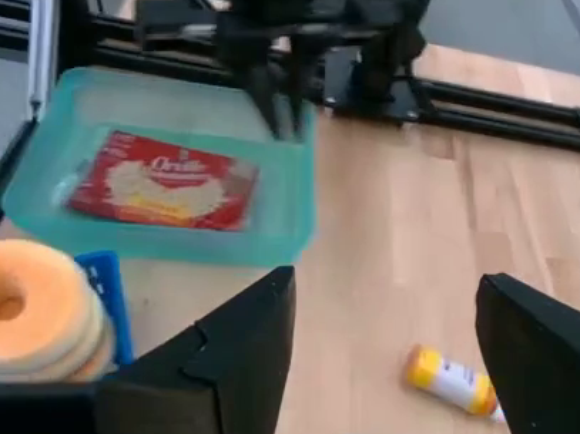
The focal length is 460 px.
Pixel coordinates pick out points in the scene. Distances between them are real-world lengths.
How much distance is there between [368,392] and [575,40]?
2890 millimetres

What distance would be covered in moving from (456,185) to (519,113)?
0.19m

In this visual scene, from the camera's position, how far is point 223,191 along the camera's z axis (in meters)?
0.50

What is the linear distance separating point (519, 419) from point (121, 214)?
431mm

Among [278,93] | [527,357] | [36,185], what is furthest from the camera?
[36,185]

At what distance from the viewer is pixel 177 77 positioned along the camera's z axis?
0.59 m

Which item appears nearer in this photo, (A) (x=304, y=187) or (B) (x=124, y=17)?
(A) (x=304, y=187)

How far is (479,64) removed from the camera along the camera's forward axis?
71.3cm

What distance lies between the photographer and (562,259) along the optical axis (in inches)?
20.19

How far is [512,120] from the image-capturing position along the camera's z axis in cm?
63.2

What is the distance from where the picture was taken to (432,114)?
60.6cm

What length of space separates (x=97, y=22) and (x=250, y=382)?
0.62 meters

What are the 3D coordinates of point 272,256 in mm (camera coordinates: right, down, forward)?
(-15, 39, 467)

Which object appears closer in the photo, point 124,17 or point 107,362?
point 107,362

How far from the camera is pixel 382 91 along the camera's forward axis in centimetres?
58.1

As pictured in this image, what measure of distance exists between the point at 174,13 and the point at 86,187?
231 millimetres

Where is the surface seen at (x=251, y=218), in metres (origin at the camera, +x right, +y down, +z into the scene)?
(-0.038, 0.001, 0.491)

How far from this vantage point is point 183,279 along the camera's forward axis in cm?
44.5

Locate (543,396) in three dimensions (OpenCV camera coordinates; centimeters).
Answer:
(4.1, 2.9, 7.1)

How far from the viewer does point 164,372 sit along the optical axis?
6.3 centimetres

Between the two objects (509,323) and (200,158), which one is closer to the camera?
(509,323)

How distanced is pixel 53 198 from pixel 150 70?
20.5 cm

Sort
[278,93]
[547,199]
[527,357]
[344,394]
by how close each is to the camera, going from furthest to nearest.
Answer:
[547,199], [344,394], [278,93], [527,357]
